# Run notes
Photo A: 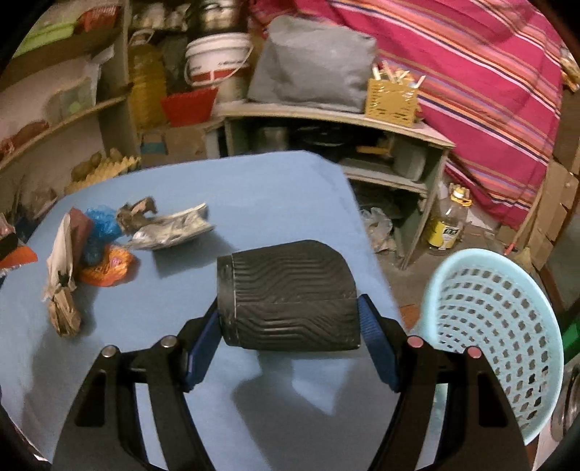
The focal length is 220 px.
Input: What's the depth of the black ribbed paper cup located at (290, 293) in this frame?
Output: About 10.8 centimetres from the camera.
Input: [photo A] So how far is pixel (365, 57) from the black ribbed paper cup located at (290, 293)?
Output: About 73.6 centimetres.
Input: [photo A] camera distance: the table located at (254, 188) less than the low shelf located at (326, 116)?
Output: yes
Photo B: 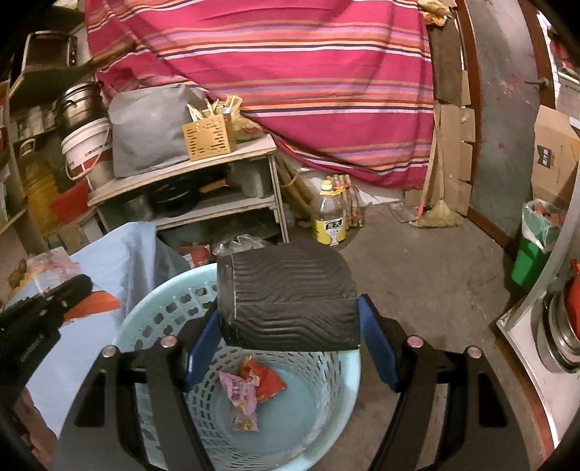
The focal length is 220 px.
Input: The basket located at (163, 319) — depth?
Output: 23.2 centimetres or so.
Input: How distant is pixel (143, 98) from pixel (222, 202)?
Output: About 52.5 centimetres.
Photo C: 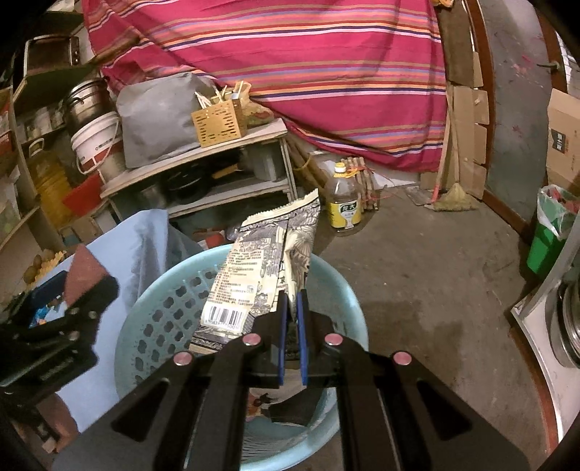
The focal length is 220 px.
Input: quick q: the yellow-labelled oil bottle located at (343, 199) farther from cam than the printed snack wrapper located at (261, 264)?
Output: yes
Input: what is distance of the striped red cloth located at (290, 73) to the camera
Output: The striped red cloth located at (290, 73) sits about 76.5 centimetres away.
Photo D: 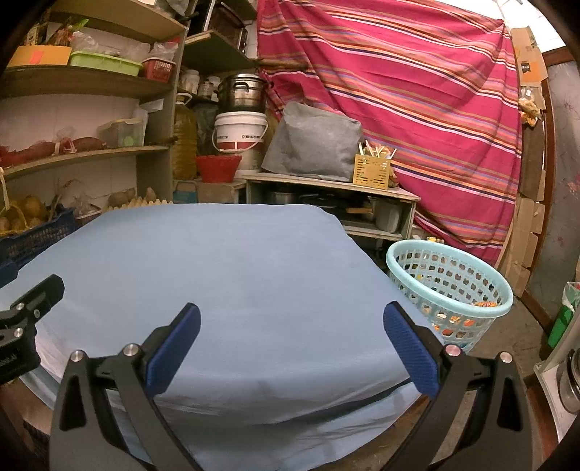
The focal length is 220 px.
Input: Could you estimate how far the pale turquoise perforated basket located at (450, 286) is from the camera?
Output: Approximately 38.4 centimetres.
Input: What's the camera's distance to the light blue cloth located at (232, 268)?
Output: Somewhere near 30.4 centimetres.
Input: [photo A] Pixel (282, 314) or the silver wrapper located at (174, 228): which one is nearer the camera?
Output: Pixel (282, 314) is nearer the lens.
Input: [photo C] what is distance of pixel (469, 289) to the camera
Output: Roughly 64.5 centimetres from the viewpoint.
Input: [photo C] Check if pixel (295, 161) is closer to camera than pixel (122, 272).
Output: no
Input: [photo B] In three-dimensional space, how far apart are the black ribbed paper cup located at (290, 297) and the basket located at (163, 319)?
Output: Looks like 21.5 centimetres.
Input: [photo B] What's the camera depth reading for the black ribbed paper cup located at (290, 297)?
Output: Roughly 10.7 centimetres from the viewpoint.
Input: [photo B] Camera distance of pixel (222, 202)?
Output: Maybe 80.3 centimetres.
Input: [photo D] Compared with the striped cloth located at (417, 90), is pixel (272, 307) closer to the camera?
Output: yes
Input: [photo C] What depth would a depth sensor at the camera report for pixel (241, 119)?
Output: Maybe 62.2 centimetres.
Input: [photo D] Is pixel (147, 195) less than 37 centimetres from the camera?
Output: no
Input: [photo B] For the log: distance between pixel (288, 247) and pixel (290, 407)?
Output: Looks like 32.2 centimetres.
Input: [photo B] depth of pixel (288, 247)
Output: Its depth is about 12.8 centimetres.
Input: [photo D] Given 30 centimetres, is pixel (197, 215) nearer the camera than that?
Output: no
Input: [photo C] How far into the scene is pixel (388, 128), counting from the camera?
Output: 95.7 centimetres.
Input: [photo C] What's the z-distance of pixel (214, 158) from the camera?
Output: Looks like 81.6 centimetres.
